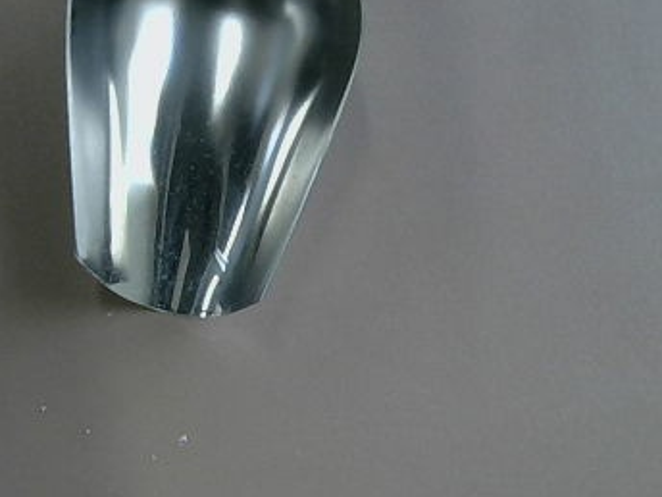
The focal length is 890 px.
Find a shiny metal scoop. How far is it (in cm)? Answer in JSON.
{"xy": [212, 6], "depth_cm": 29.4}
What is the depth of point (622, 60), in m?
0.32
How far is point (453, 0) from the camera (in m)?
0.32
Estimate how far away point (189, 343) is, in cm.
33.1
